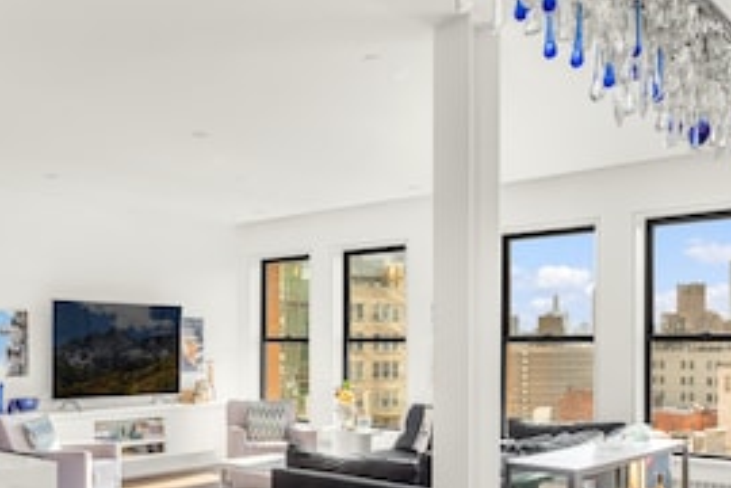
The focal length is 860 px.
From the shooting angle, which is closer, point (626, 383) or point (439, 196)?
point (439, 196)

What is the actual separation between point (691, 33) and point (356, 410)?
5.85 meters

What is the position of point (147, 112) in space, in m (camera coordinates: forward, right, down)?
(5.00, -1.28, -0.77)

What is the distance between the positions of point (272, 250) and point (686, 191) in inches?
156

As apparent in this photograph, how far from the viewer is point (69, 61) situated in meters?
4.05

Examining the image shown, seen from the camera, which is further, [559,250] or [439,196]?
[559,250]

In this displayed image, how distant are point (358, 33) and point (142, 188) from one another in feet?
12.3

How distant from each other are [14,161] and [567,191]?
4.33m

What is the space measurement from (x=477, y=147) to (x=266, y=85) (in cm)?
131

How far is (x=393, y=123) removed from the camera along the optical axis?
554cm

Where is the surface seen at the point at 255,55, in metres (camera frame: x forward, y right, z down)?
(4.18, -0.54, -0.88)

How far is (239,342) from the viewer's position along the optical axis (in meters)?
9.23

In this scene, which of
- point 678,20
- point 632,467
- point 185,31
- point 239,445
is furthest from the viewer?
point 239,445

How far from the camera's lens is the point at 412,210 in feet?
27.3

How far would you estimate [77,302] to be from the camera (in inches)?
294

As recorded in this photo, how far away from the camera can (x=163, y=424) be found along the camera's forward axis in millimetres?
7972

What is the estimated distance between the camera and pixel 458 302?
378cm

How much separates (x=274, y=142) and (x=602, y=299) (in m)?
2.93

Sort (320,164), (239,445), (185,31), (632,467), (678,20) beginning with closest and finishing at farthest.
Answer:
(678,20) < (185,31) < (632,467) < (320,164) < (239,445)

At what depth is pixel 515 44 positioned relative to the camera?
4.26 m

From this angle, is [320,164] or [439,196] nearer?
[439,196]

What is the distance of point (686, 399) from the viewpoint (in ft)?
22.5

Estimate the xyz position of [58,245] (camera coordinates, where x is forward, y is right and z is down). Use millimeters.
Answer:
(7482, -2782, -12)
